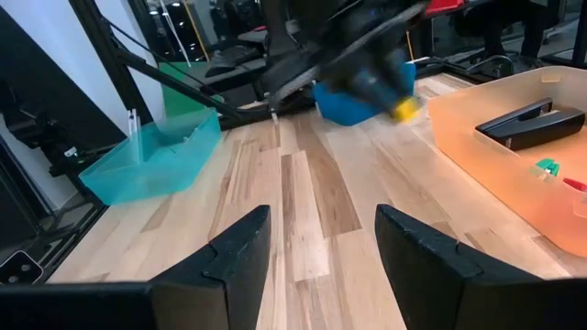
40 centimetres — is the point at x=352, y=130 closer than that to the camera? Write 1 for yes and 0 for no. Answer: 0
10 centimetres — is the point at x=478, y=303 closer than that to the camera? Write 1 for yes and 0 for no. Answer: 1
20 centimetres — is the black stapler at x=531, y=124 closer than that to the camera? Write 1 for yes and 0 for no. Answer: 0
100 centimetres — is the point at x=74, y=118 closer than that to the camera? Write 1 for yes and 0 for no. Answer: 0
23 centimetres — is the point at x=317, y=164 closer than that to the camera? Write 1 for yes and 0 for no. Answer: 0
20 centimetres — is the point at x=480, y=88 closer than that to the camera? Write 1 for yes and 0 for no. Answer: 0
